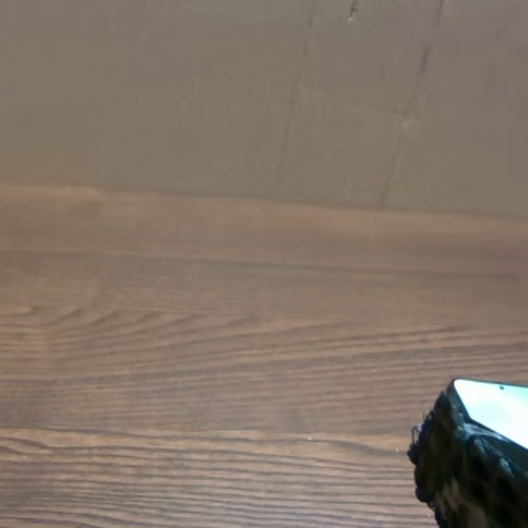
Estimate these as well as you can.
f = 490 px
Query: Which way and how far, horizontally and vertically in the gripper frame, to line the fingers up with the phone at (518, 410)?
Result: Right 222 millimeters, down 169 millimeters
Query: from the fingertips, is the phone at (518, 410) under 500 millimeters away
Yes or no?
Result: Yes
